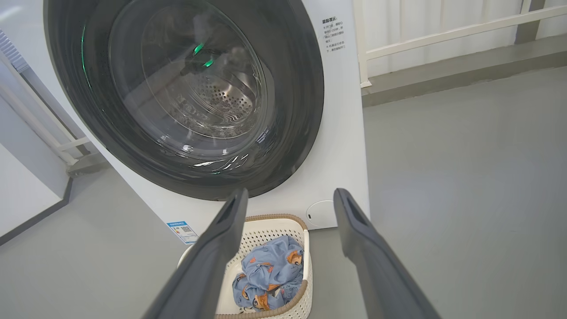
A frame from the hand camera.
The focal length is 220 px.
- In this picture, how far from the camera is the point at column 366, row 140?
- 854mm
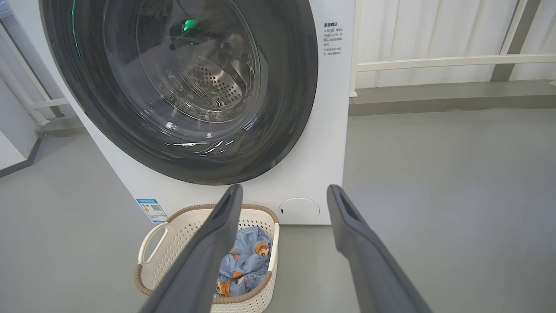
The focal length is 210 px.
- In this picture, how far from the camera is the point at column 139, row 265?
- 409mm
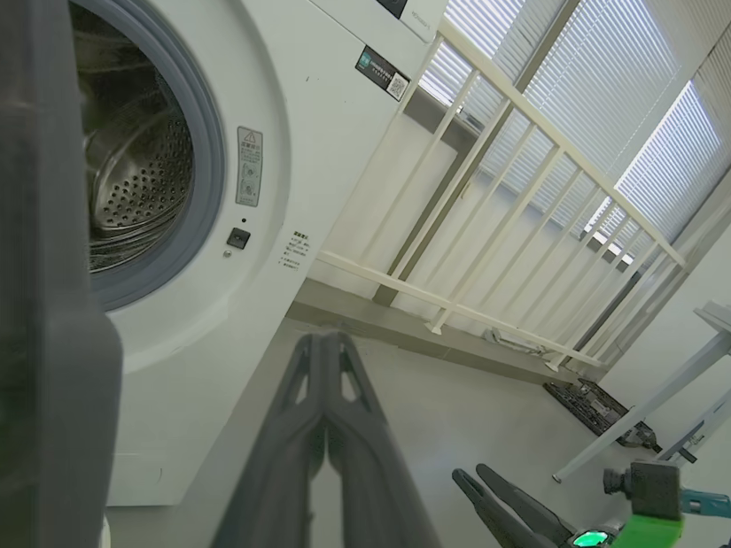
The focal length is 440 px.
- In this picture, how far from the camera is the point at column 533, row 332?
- 2250mm
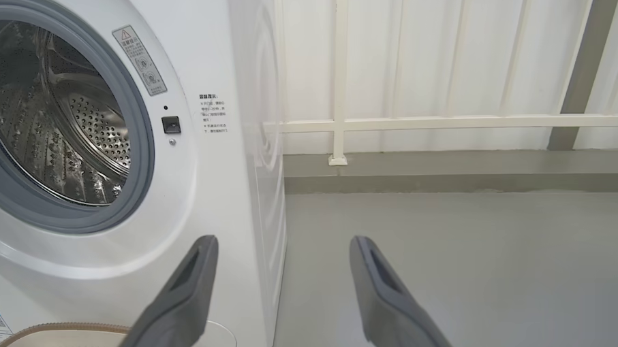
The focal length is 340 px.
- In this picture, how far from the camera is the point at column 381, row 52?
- 1129mm
